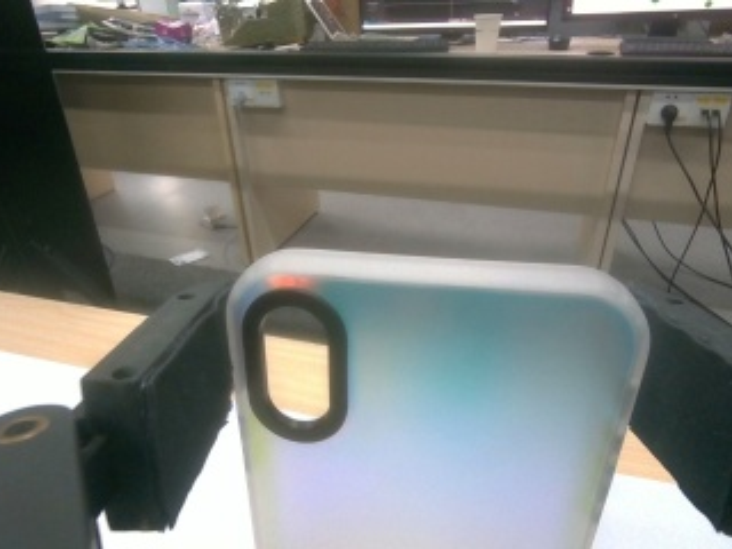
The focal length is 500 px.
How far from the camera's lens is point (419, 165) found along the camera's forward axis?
4.952 feet

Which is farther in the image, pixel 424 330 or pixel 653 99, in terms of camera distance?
pixel 653 99

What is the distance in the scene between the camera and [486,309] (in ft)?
0.252

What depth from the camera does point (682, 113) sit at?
1203 mm

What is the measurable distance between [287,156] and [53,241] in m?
0.706

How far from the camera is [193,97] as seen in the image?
1.574 meters

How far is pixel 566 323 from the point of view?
76mm

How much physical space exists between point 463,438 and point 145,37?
195.8 centimetres

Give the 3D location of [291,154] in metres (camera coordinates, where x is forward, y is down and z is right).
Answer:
(1.598, -0.385, -0.237)

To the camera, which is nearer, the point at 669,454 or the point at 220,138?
the point at 669,454

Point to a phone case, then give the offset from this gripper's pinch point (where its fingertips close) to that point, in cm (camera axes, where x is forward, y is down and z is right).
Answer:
(440, 412), offset (-2.8, 1.7, 0.2)

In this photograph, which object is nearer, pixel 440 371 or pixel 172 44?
pixel 440 371

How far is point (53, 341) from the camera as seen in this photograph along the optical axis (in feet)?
1.483

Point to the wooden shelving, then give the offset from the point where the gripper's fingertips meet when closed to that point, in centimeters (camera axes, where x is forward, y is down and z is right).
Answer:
(440, 147), offset (135.0, -38.1, 20.9)

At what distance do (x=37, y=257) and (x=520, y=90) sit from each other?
140.2 cm

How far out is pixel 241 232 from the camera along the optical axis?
5.880 ft

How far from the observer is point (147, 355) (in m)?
0.075

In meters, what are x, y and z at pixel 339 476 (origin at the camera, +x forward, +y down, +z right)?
(0.091, 0.037, -0.005)
